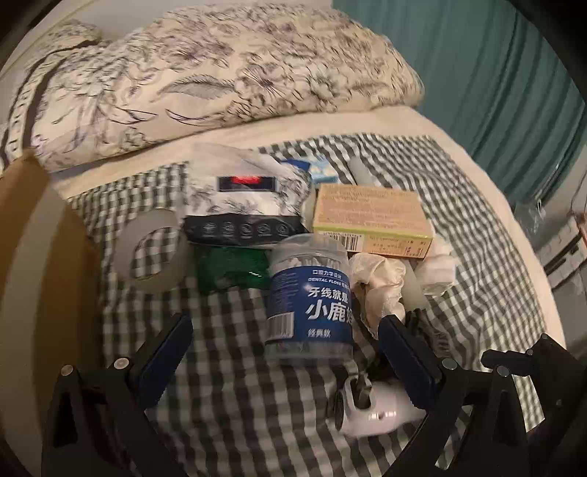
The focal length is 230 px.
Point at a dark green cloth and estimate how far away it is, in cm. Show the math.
Pixel: (231, 266)
Edges: (231, 247), (231, 287)
Size in the image = 287 - 247 = 40 px
Physical size ≈ 3.5 cm
Distance = focal length × physical size / size in the image = 230 × 3.5 / 40 = 20.1 cm
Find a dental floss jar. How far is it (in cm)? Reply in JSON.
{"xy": [310, 297], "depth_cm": 13.5}
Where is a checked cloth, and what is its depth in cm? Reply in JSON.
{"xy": [227, 385], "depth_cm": 14.6}
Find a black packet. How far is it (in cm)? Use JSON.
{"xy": [244, 229], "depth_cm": 18.8}
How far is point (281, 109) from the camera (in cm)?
34.2
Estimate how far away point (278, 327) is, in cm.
13.3
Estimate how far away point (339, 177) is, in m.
0.271
